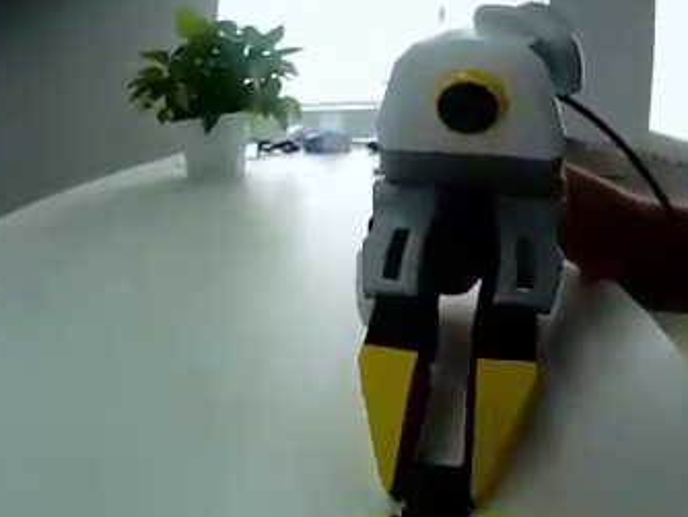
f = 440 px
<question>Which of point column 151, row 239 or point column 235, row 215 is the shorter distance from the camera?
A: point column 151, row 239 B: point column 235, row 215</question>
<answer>A</answer>
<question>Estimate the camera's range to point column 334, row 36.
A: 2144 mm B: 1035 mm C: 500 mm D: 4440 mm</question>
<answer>A</answer>
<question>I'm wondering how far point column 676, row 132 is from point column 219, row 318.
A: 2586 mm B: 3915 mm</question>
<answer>A</answer>
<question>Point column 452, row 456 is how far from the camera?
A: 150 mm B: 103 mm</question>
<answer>A</answer>
